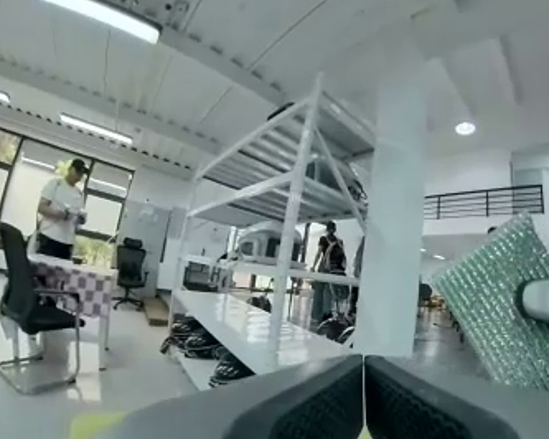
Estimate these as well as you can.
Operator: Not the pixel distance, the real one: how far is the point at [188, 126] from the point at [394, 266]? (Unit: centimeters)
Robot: about 409.7 centimeters
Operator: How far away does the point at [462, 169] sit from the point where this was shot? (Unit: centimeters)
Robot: about 598.6 centimeters
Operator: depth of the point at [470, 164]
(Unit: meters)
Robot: about 5.847 meters
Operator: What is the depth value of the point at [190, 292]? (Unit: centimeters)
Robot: about 267.2 centimeters
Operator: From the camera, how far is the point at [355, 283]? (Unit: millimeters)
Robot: about 1236 millimeters
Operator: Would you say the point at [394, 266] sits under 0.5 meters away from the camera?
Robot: no
